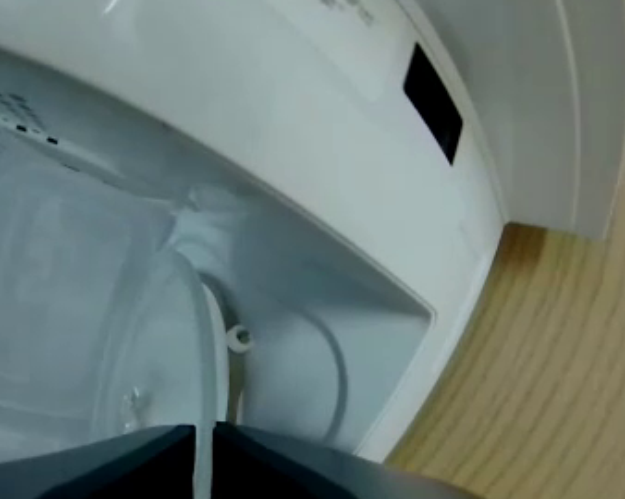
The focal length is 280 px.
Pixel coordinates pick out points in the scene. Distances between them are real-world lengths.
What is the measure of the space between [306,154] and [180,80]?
16 millimetres

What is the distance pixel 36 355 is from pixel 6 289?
0.271ft

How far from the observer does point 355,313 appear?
81 millimetres

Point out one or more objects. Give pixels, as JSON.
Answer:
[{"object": "microwave", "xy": [78, 30]}]

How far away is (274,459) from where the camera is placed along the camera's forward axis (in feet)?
0.223

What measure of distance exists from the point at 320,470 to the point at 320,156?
0.254 feet

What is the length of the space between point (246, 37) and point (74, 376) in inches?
13.76

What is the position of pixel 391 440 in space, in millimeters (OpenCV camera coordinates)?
(29, 58, 80)

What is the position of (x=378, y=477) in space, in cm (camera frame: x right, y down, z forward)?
(2.3, 6.0, 6.5)

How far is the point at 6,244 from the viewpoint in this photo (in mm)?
152

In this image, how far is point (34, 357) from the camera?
0.177 metres

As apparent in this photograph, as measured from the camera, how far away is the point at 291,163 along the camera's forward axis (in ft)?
0.107

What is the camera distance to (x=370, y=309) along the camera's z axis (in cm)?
7.9

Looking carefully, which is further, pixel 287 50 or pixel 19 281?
pixel 19 281

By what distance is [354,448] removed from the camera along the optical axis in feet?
0.222

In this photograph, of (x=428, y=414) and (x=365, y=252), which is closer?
(x=365, y=252)

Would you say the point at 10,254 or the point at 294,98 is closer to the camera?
the point at 294,98

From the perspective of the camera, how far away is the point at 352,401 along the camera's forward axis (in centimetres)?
7.3
